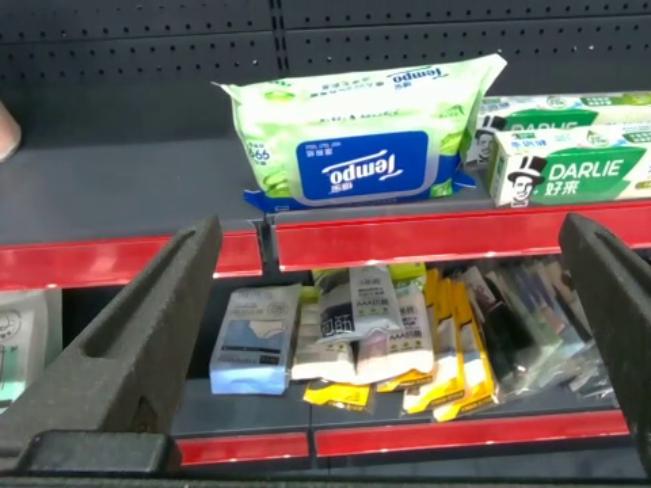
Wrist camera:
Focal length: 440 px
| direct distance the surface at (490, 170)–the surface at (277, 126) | 194 mm. |
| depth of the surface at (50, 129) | 503 mm. |
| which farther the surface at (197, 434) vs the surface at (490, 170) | The surface at (197, 434). |
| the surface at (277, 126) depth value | 313 mm. |
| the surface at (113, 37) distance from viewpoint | 545 mm. |
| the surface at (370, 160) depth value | 341 mm. |
